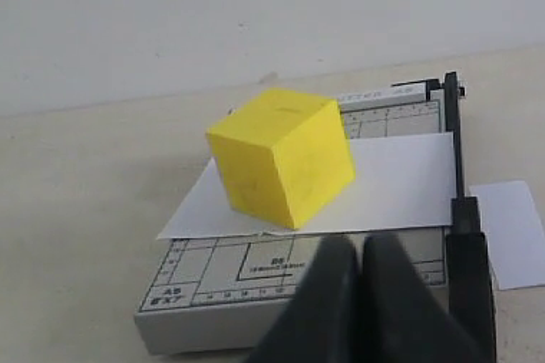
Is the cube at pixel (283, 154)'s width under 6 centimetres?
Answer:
No
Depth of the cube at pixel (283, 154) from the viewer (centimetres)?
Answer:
Around 41.5 centimetres
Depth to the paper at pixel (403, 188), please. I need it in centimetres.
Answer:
Around 45.1 centimetres
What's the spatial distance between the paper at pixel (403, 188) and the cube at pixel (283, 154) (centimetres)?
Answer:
Around 8.6 centimetres
